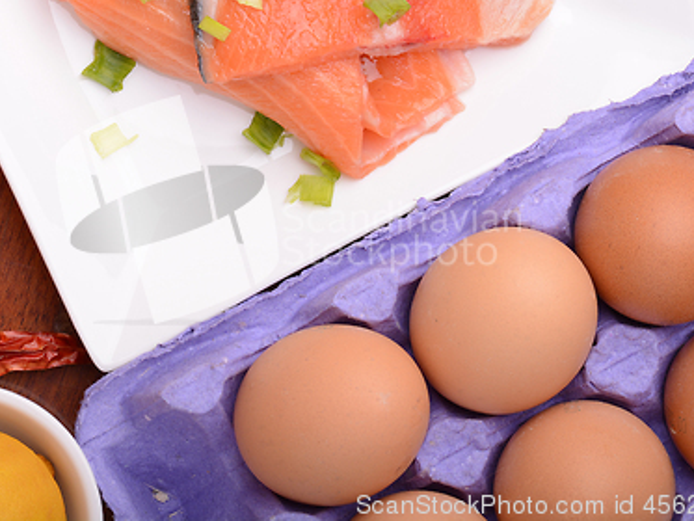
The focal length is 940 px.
[request] Grasp planning: width of the brown egg at 332,414?
A: 4.4 centimetres B: 8.7 centimetres
[reply] A
[request] What's the z-distance of the brown egg at 332,414 from the camera?
A: 39.4 centimetres B: 75.1 centimetres C: 20.6 centimetres
[reply] C
